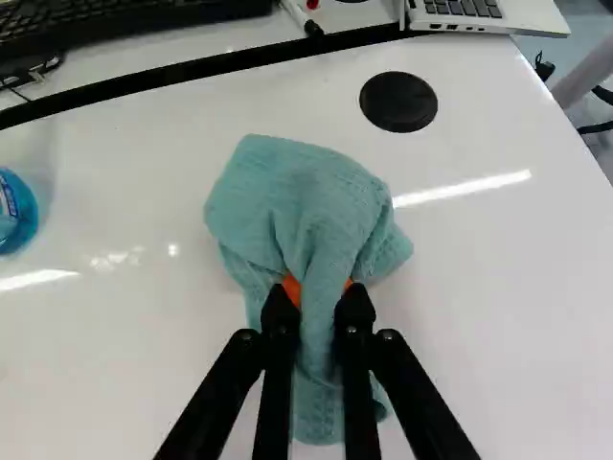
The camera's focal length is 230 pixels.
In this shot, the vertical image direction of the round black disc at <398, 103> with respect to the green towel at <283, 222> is up.
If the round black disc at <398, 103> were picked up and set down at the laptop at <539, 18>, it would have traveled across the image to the right.
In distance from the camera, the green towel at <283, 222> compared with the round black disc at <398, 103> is closer.
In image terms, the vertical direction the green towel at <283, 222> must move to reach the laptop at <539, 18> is up.
